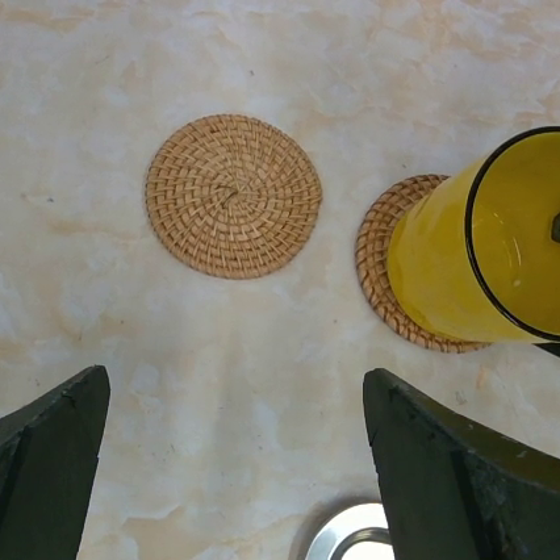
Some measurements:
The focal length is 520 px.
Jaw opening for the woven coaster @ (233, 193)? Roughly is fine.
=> about 10 cm
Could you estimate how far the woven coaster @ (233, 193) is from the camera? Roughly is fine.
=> about 29 cm
